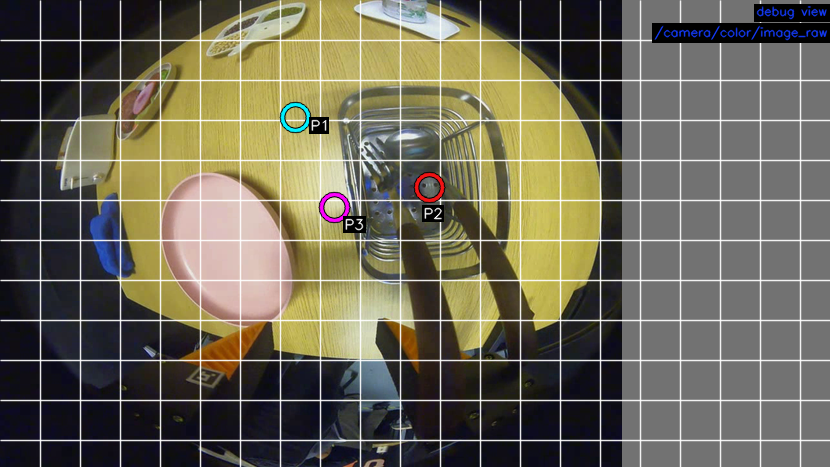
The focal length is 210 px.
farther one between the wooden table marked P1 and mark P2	The wooden table marked P1
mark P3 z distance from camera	21 centimetres
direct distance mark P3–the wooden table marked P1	12 centimetres
